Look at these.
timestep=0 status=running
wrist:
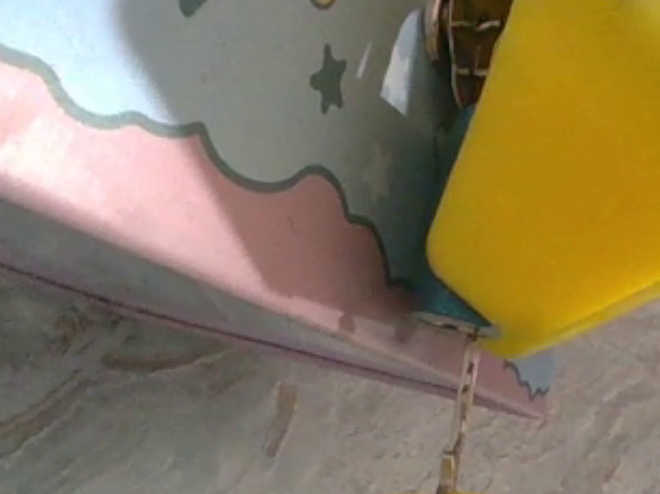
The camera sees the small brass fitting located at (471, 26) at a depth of 9.6 centimeters.
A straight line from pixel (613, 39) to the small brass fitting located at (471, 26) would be 3.7 centimeters long.
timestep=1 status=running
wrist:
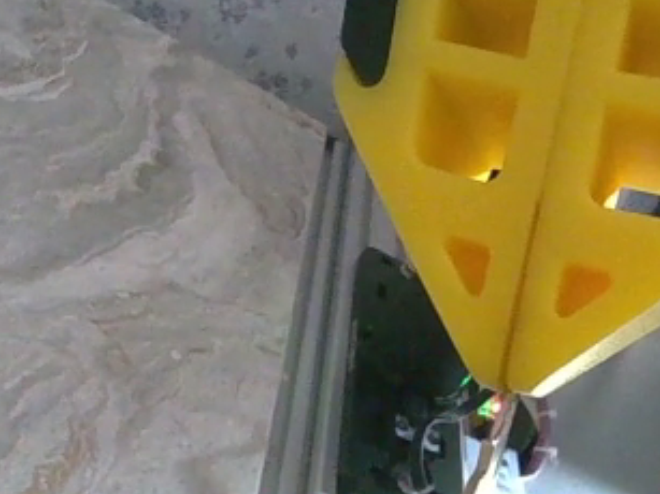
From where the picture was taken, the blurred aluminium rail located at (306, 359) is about 46.4 centimeters away.
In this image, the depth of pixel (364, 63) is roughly 8.5 centimeters.
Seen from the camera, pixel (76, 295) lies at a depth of 40.8 centimeters.
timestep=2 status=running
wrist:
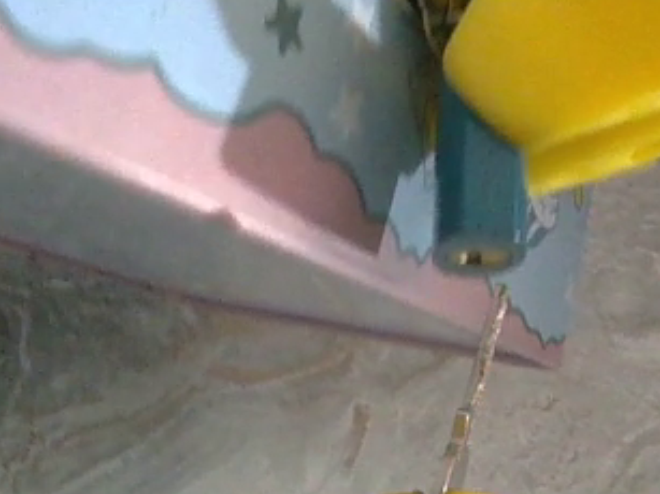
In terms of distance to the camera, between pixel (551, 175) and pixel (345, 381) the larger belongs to pixel (345, 381).
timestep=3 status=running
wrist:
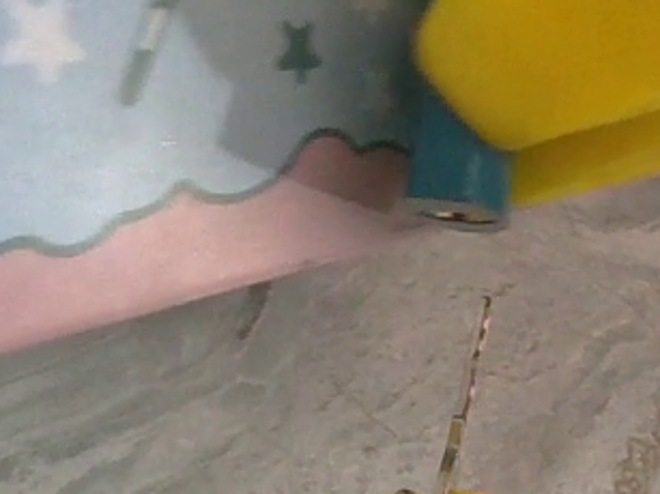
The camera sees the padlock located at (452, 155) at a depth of 8.3 centimeters.
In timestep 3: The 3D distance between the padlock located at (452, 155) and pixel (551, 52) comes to 1.5 centimeters.
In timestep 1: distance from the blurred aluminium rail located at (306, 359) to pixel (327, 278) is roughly 8.0 centimeters
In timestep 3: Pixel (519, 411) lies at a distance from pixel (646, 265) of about 12.2 centimeters.
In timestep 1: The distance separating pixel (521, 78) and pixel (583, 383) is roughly 55.9 centimeters.
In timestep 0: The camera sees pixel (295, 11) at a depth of 7.5 centimeters.
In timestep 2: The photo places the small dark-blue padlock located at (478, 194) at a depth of 9.3 centimeters.
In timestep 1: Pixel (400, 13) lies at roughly 8.3 centimeters from the camera.
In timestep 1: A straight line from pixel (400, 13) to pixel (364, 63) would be 0.6 centimeters long.
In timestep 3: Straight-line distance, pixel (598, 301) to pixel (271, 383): 14.2 centimeters.
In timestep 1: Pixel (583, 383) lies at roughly 60.0 centimeters from the camera.
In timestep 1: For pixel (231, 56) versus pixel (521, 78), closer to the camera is pixel (521, 78).
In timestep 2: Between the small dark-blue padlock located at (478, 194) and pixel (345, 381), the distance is 18.6 centimeters.
